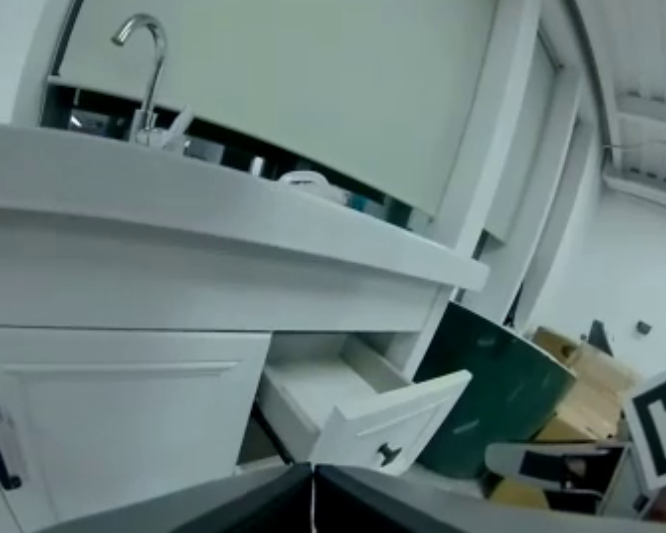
1. Where in the image can you see the drawer?
x=380, y=420
2. How far from the spot at x=68, y=191 is the spot at x=301, y=82 (centimeters)?
Somewhere around 95.5 centimeters.
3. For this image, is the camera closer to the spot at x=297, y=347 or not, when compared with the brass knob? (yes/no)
The camera can't see the brass knob from here.
